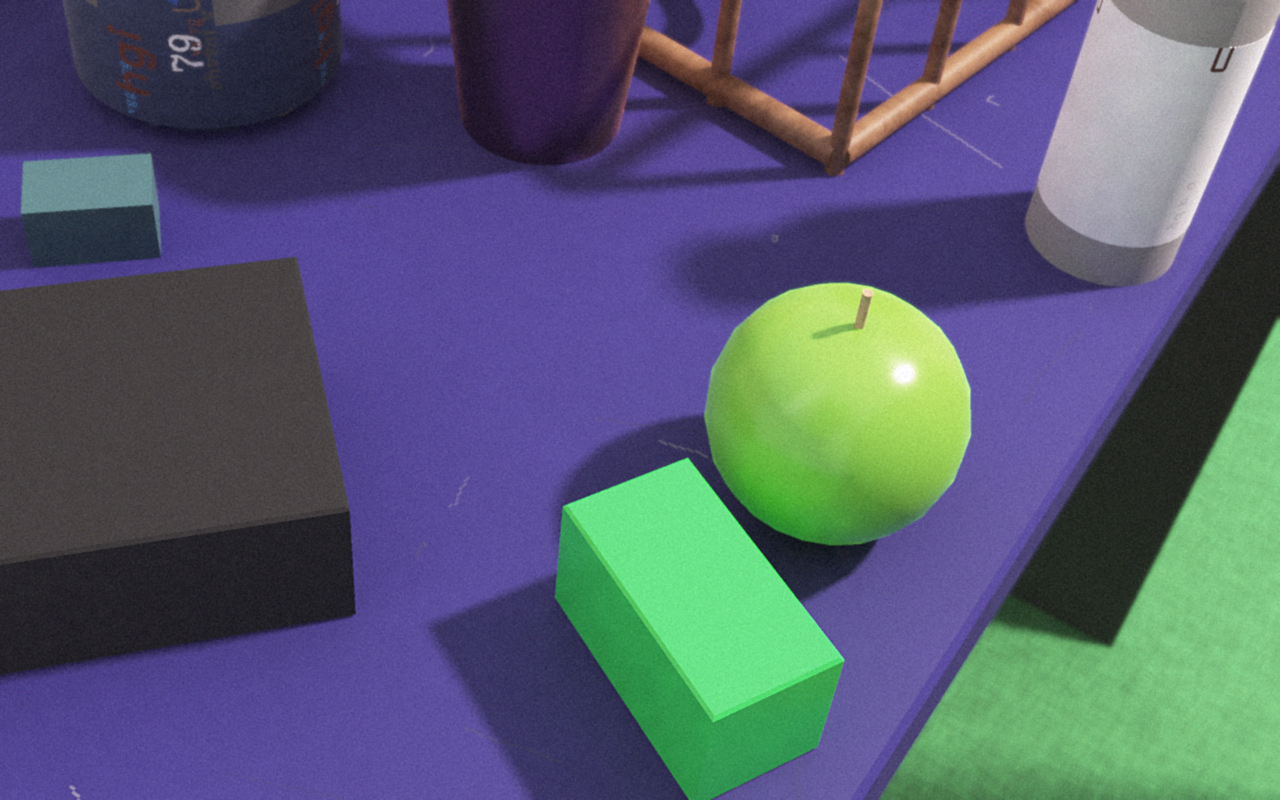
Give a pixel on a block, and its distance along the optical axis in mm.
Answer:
(694, 629), 338 mm

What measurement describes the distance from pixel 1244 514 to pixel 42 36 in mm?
1430

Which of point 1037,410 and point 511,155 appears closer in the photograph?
point 1037,410

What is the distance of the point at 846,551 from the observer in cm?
40.0

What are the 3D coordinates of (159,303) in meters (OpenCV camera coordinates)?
(-0.112, -0.022, 0.384)

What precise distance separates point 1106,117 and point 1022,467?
0.324 feet

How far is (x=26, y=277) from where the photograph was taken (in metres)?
0.440

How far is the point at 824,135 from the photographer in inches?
19.58

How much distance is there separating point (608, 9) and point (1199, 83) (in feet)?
0.516

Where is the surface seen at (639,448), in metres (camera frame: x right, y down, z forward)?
(0.000, 0.012, 0.418)

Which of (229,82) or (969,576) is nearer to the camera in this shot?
(969,576)

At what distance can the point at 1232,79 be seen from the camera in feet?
1.407

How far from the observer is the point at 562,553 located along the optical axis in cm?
36.8

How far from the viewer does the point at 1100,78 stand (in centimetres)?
44.0

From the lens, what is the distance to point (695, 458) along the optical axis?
0.417 metres

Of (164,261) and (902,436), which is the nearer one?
(902,436)

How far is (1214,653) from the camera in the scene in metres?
1.552

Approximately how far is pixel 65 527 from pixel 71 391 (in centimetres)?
3.9
